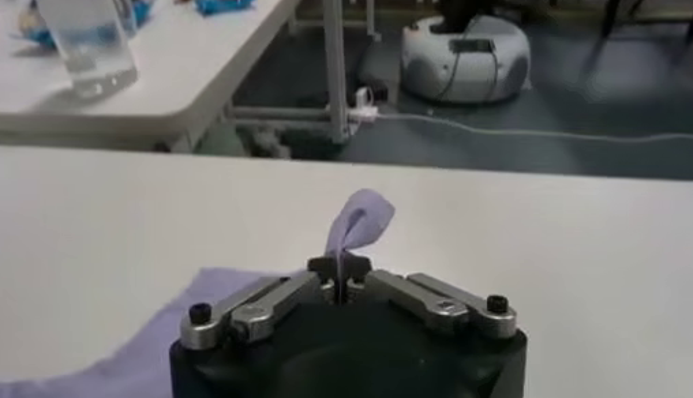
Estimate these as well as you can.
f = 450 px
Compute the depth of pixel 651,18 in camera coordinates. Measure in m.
2.722 meters
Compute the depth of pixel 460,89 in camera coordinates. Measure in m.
1.893 meters
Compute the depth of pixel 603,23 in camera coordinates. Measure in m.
2.577 meters
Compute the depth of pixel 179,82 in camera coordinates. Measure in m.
0.500 meters
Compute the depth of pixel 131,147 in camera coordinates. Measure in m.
0.467 meters
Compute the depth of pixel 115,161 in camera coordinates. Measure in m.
0.383 meters
